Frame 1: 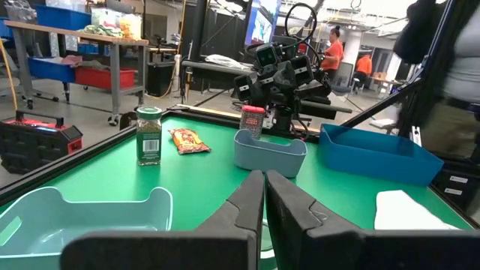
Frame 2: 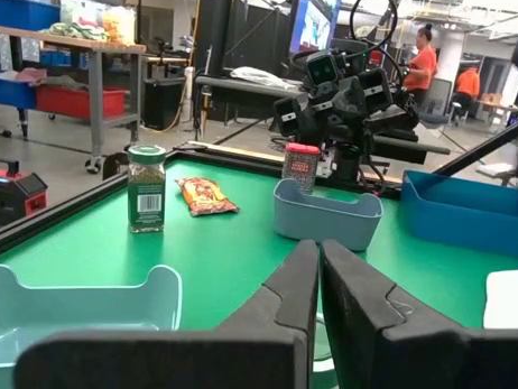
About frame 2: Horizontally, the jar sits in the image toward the left.
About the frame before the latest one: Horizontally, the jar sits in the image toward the left.
